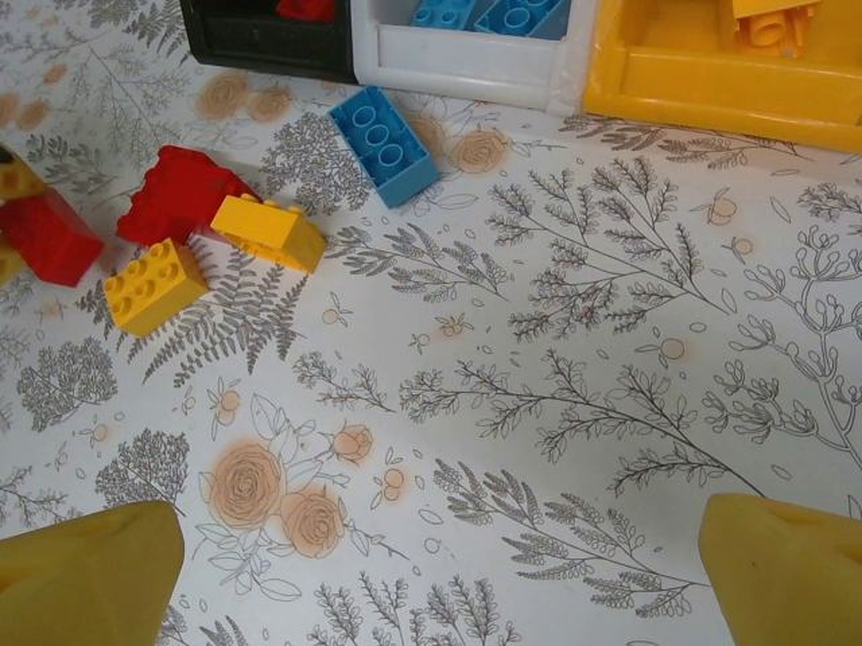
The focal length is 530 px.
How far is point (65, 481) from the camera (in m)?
0.279
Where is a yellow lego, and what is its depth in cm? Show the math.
Pixel: (159, 283)
Edge pixels: (114, 317), (193, 258)
Apparent size = sqrt((193 - 114)^2 + (317 - 258)^2) = 99 px
Physical size ≈ 5.1 cm
Depth = focal length * physical size / apparent size = 530 * 5.1 / 99 = 27.3 cm
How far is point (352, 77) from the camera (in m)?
0.280
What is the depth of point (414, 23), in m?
0.287
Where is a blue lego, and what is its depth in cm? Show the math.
Pixel: (391, 151)
Edge pixels: (360, 160), (409, 129)
Apparent size = sqrt((409 - 360)^2 + (160 - 129)^2) = 58 px
Physical size ≈ 3.0 cm
Depth = focal length * physical size / apparent size = 530 * 3.0 / 58 = 27.4 cm
